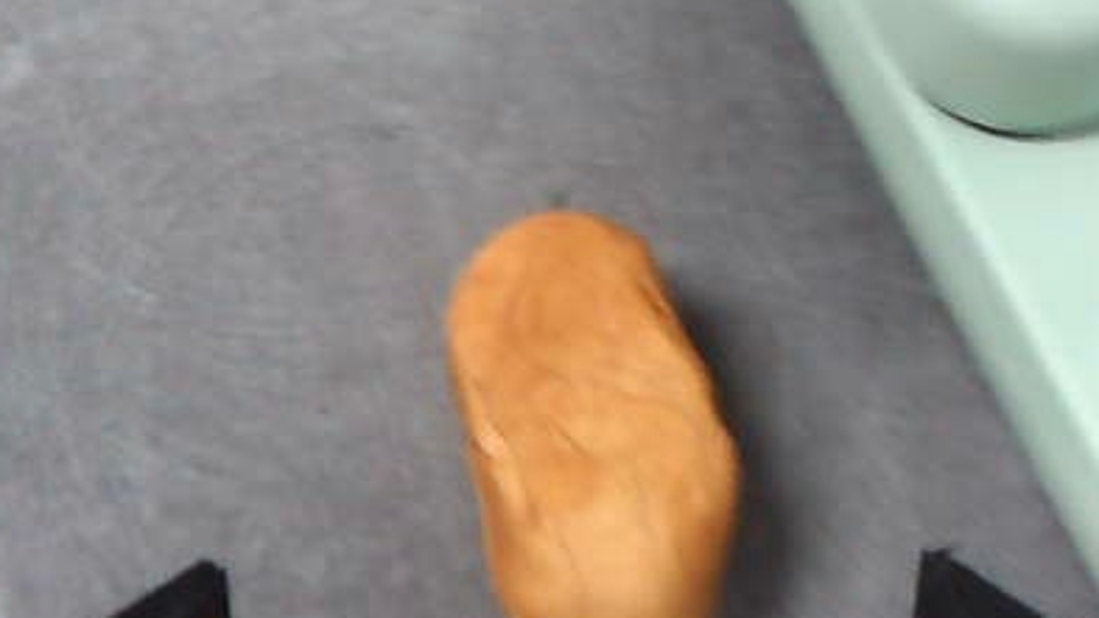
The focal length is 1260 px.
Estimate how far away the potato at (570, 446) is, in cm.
23.5
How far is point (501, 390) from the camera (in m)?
0.236
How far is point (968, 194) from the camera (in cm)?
24.1
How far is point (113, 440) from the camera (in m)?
0.280
